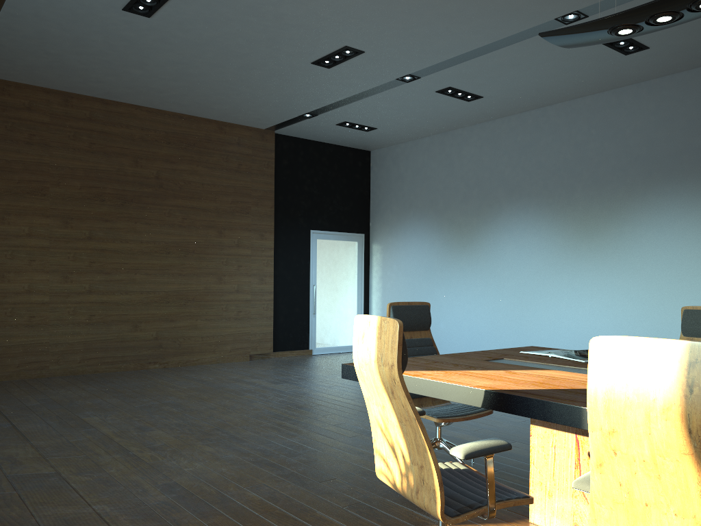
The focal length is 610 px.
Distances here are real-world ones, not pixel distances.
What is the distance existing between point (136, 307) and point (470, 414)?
19.7 feet

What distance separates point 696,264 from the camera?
683cm

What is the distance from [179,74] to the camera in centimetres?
724

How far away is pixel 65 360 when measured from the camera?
7.95m

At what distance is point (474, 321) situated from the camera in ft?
30.6

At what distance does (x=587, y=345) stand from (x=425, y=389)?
18.6 ft

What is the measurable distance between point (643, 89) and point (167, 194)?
6.43m

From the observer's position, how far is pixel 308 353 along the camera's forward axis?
10437mm

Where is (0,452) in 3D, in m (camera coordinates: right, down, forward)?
(-2.54, 1.17, 4.39)

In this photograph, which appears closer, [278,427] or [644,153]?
[278,427]

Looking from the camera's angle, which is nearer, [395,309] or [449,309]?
[395,309]

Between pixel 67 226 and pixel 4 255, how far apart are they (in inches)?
32.8

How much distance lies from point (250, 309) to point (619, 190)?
5.59 m

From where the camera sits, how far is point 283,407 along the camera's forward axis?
609 centimetres

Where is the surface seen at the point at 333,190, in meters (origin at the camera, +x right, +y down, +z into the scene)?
(-0.30, -1.79, 10.76)

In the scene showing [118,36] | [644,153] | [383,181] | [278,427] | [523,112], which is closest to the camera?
[278,427]

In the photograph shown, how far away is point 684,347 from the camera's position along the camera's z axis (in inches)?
55.5

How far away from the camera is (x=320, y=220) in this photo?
10595mm

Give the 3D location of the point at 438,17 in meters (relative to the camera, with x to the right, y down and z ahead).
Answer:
(0.81, -2.53, 5.61)

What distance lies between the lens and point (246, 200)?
9.57 m

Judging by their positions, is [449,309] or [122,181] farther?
[449,309]

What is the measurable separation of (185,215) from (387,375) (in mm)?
7313

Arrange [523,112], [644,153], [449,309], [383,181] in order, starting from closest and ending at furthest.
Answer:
[644,153] → [523,112] → [449,309] → [383,181]
